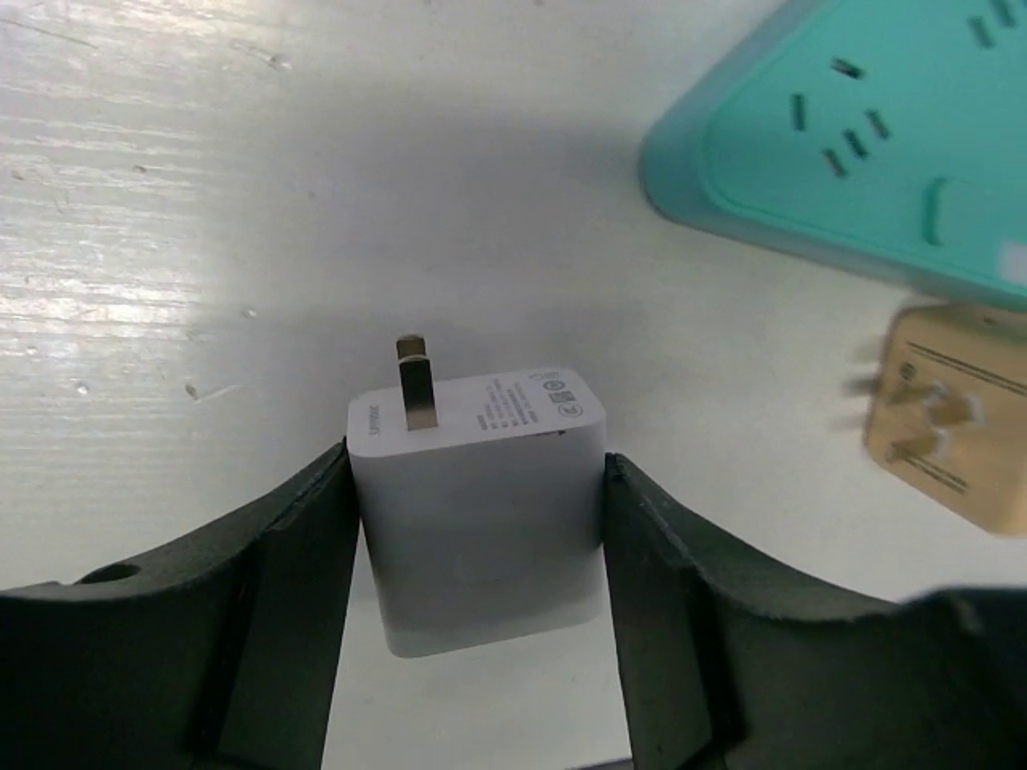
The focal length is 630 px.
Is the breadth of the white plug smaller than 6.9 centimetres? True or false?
True.
